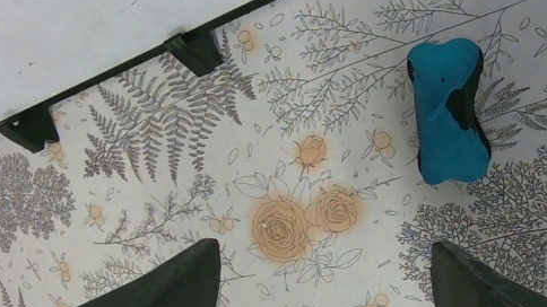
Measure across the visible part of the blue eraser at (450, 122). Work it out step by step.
Actual size ≈ 6.9 cm
Edge pixels: (443, 43), (456, 179)
Size in pixels = √((456 − 443)² + (179 − 43)²) = 137 px
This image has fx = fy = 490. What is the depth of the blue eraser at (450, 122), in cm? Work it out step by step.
Depth = focal length × actual size ÷ size in pixels = 490 × 6.9 ÷ 137 = 24.7 cm
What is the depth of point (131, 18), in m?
0.28
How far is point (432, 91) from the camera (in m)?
0.25
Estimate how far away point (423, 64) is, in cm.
24.9
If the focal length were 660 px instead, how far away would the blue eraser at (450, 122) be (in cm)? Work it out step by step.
Depth = focal length × actual size ÷ size in pixels = 660 × 6.9 ÷ 137 = 33.2 cm
